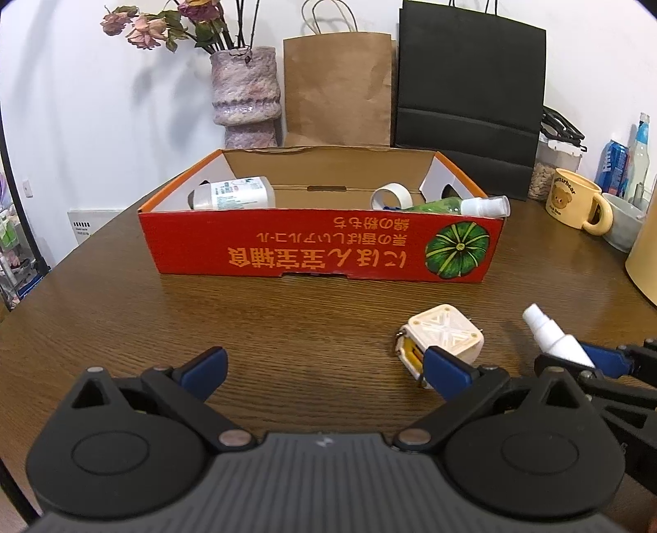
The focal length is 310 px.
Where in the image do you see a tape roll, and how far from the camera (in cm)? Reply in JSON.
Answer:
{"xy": [390, 197], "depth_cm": 35.7}

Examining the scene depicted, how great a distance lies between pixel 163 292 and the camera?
261 mm

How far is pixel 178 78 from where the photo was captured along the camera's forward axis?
0.562 metres

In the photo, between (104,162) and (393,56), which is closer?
(393,56)

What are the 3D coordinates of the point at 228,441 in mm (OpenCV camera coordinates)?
(-21, 37, 57)

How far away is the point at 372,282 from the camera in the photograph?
27.2 centimetres

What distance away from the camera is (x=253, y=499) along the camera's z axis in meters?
0.041

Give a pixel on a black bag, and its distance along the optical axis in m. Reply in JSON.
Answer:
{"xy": [468, 102], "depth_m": 0.402}

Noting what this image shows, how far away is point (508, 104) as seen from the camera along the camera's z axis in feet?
1.249

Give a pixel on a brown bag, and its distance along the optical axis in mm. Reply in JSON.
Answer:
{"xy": [337, 90], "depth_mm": 478}

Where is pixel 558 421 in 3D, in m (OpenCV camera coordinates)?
(0.057, 0.036, 0.053)

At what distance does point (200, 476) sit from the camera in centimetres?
4.4

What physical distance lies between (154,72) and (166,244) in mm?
632

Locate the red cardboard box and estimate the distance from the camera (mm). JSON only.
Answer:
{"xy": [320, 250], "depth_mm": 256}

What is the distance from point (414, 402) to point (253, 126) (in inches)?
20.69

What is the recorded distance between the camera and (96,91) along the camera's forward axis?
0.594m

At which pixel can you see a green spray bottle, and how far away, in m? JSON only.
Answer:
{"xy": [459, 204], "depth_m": 0.252}

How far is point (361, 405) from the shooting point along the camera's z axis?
175 mm

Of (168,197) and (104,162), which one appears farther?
(104,162)

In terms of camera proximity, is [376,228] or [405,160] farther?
[405,160]

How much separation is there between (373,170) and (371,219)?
0.231m

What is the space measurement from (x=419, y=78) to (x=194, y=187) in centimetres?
37.7

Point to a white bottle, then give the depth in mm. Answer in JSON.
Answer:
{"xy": [233, 192], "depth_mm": 292}
